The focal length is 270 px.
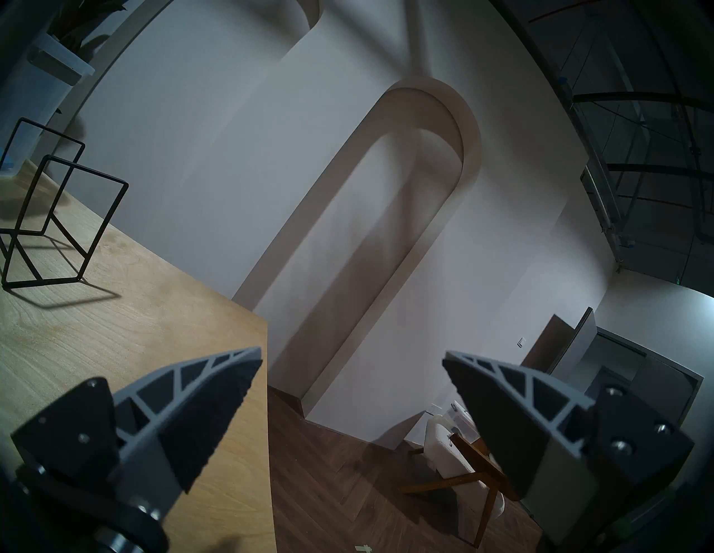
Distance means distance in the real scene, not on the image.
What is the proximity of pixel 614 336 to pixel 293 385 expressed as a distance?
342.7 centimetres

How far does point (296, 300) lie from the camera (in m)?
1.682

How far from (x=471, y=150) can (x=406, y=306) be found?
1.118 metres

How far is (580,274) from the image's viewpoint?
2604 millimetres

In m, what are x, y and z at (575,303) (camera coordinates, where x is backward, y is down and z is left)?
(-2.692, 0.310, -2.443)

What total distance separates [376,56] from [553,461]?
171.7cm

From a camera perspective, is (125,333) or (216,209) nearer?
(125,333)

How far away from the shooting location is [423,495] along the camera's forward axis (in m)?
1.639

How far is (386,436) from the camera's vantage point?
193.5 cm

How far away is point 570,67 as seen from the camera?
79.21 inches

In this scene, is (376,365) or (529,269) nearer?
(376,365)

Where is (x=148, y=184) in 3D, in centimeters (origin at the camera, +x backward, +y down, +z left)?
(-126.5, -47.6, 106.0)

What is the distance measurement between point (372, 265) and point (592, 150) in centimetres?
223.3

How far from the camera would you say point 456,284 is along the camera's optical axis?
5.897ft

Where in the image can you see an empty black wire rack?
[49, 216]

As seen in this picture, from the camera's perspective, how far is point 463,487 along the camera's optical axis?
1.485 meters

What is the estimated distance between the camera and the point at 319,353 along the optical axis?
1.824 m

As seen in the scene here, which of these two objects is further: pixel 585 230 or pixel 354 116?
pixel 585 230
